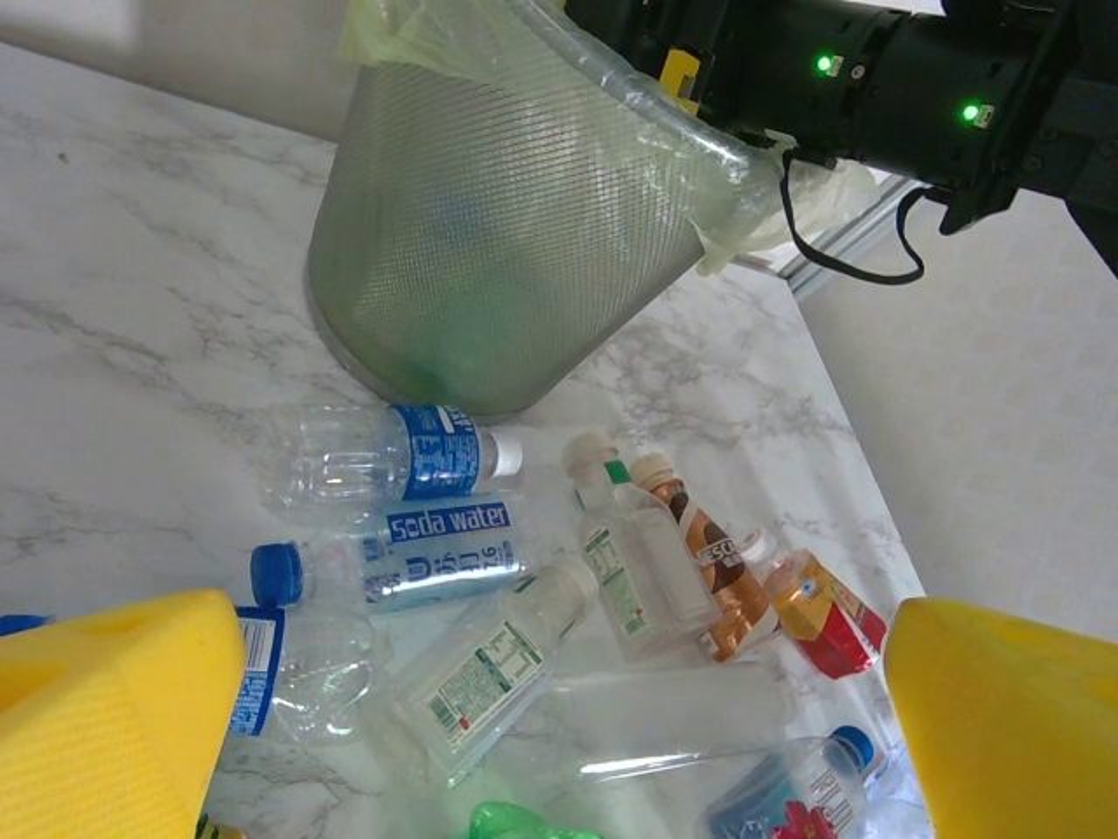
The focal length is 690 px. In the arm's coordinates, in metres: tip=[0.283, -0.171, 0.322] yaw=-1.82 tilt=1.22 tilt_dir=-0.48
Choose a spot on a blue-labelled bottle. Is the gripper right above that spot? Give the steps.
Blue-labelled bottle: pixel (393, 457)
Going straight down, the gripper lands at: (200, 817)
Gap right in the picture ≈ 0.041 m
Gap up in the picture ≈ 0.179 m
Picture right, in the arm's axes = (cos(yaw), sin(yaw)) = (cos(-1.82), sin(-1.82)) = (-0.247, -0.969)
Picture up, in the arm's axes = (-sin(yaw), cos(yaw)) = (0.969, -0.247)
Move = gap right × picture right + gap up × picture up = 0.041 × (-0.247, -0.969) + 0.179 × (0.969, -0.247) = (0.163, -0.084) m
New position = tip + move = (0.283, -0.171) + (0.163, -0.084) = (0.446, -0.255) m
Distance to move = √(0.163² + (-0.084)²) = 0.183 m
Lined up (within 0.02 m)? 0.183 ≥ 0.02, so no
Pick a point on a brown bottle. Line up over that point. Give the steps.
Brown bottle: pixel (706, 560)
Going straight down, the gripper lands at: (200, 817)
Gap right in the picture ≈ 0.281 m
Gap up in the picture ≈ 0.179 m
Picture right, in the arm's axes = (cos(yaw), sin(yaw)) = (cos(-1.82), sin(-1.82)) = (-0.247, -0.969)
Picture up, in the arm's axes = (-sin(yaw), cos(yaw)) = (0.969, -0.247)
Move = gap right × picture right + gap up × picture up = 0.281 × (-0.247, -0.969) + 0.179 × (0.969, -0.247) = (0.104, -0.317) m
New position = tip + move = (0.283, -0.171) + (0.104, -0.317) = (0.387, -0.488) m
Distance to move = √(0.104² + (-0.317)²) = 0.334 m
Lined up already (within 0.02 m)? 0.334 ≥ 0.02, so no
